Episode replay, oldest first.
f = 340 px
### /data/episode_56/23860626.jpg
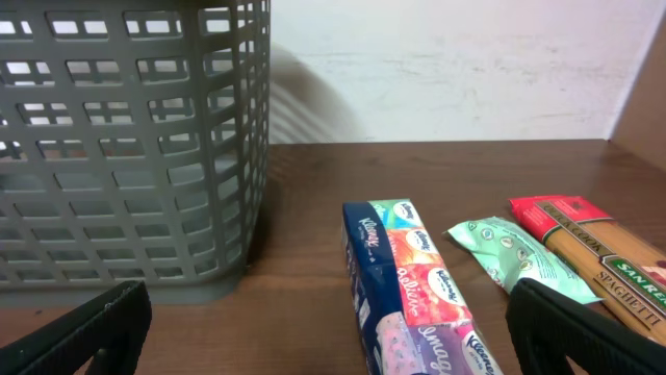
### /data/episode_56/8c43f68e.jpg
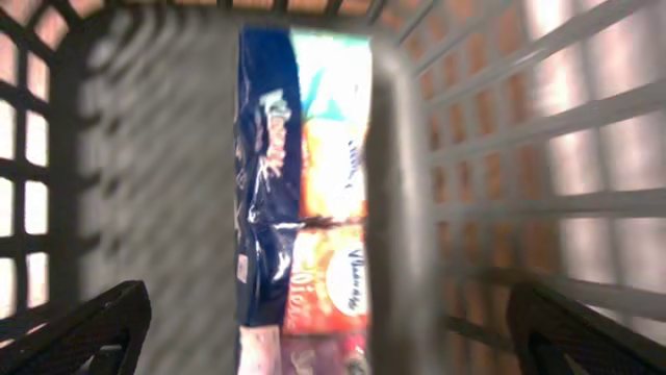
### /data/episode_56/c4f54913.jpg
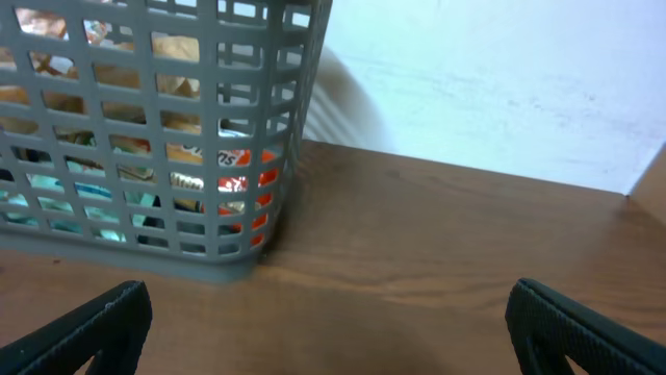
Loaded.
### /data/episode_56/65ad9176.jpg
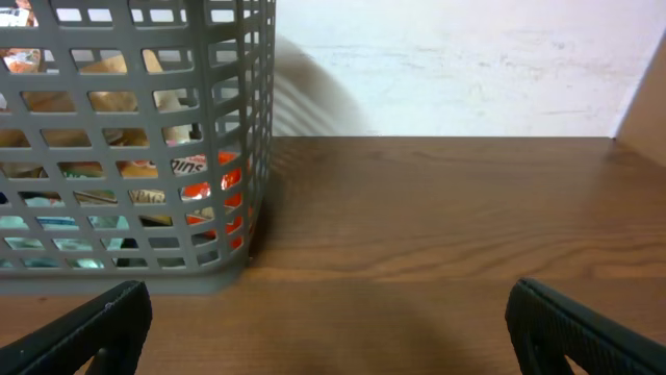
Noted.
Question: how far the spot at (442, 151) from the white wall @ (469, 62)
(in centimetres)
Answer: about 15.4 centimetres

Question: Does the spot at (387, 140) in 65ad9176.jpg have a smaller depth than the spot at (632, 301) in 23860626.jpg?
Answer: no

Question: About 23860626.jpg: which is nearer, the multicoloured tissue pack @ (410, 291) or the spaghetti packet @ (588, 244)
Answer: the multicoloured tissue pack

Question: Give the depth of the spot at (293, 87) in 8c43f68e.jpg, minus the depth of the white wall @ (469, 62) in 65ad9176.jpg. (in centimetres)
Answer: -38.2 centimetres

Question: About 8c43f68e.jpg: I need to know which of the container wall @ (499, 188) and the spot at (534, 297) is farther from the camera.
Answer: the container wall @ (499, 188)

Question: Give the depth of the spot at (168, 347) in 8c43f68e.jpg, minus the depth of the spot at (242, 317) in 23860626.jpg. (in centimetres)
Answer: -8.7 centimetres

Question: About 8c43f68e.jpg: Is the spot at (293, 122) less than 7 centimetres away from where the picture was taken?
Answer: no

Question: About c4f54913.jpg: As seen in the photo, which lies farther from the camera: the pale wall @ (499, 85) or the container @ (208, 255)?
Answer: the pale wall

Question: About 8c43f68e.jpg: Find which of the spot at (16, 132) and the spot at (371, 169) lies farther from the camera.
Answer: the spot at (371, 169)

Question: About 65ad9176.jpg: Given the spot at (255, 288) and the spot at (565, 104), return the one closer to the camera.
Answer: the spot at (255, 288)

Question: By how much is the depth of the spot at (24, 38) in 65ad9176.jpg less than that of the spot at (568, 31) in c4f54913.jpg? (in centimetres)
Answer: 34.9 centimetres

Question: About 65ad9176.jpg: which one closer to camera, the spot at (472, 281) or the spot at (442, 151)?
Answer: the spot at (472, 281)

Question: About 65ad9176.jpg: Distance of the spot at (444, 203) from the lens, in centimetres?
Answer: about 44.1 centimetres

